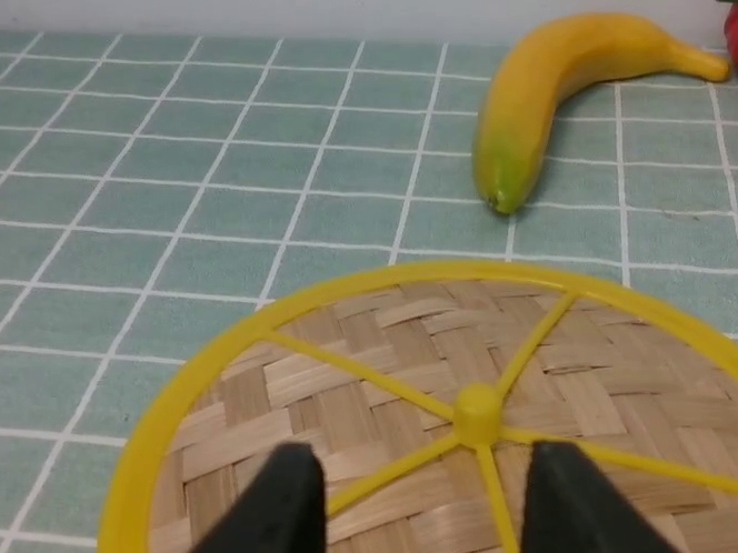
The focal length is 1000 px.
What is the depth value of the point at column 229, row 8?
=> 22.4 in
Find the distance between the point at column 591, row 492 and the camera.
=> 3.9 in
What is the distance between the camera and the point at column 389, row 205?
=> 17.0 in
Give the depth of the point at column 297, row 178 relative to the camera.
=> 17.9 in
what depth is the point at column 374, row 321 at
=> 13.4 in
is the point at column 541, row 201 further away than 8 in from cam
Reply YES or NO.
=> YES
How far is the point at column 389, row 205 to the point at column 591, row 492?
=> 13.3 in
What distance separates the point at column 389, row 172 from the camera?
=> 17.8 in
